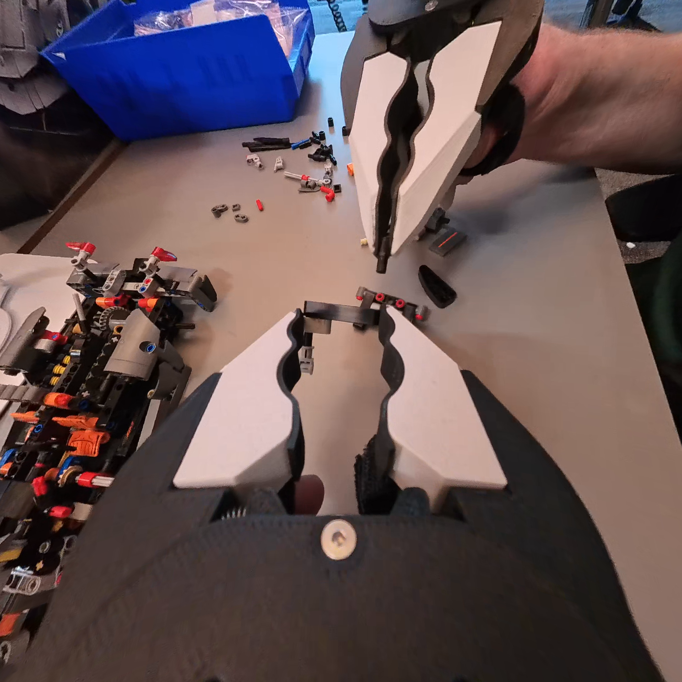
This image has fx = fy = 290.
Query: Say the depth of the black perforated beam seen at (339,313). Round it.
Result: About 14 cm
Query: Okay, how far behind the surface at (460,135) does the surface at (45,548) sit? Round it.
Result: About 3 cm
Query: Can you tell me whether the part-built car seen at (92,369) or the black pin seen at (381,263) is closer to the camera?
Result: The black pin
